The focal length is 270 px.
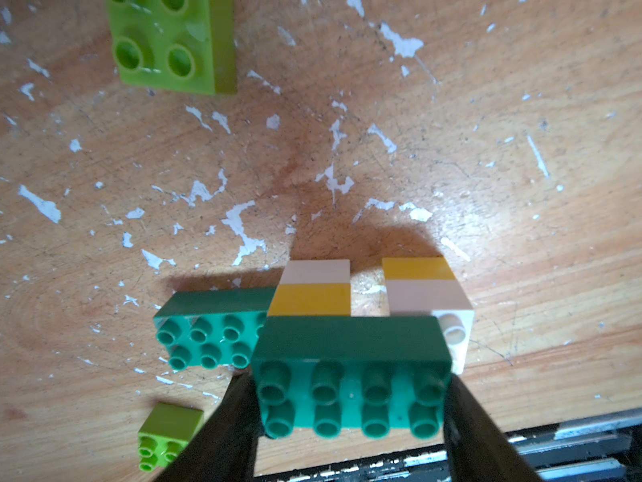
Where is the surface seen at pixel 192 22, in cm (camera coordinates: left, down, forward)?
(4.0, -6.4, 8.8)

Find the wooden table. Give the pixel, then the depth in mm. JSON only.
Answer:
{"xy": [543, 209], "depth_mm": 114}

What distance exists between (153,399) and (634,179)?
295 mm

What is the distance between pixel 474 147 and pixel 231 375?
18.5 cm

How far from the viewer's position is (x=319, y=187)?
122 mm

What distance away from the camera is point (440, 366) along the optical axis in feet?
0.264

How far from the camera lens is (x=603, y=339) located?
0.140 meters

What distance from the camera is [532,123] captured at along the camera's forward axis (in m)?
0.100

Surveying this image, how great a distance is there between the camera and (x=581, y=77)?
0.092 m

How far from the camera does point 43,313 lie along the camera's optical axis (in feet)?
0.567

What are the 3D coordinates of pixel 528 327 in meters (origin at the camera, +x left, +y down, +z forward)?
(-0.117, 0.045, 0.142)

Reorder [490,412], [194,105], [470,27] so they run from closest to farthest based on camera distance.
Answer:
[470,27] < [194,105] < [490,412]

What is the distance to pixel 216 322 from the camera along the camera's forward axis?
0.137 metres

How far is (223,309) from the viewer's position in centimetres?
13.8

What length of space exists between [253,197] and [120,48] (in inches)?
2.46

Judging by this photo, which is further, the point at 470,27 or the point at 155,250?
the point at 155,250

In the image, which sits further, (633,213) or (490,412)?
(490,412)

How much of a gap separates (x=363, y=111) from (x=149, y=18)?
0.075m
